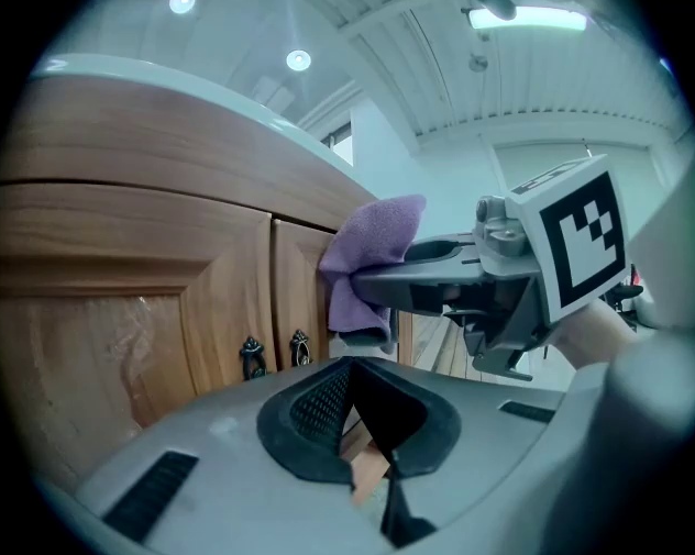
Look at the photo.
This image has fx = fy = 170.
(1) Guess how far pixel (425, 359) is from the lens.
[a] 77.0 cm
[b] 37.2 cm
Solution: [a]
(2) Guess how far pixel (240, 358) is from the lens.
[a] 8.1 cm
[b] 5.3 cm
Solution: [a]
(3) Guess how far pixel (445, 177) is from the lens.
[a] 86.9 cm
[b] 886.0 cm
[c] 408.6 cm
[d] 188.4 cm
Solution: [d]
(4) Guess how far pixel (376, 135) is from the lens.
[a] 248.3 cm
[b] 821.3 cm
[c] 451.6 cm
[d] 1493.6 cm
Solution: [a]
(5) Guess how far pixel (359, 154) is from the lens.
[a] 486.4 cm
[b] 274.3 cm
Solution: [b]
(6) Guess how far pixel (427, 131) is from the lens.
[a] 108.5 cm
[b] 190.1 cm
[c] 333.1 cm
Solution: [b]
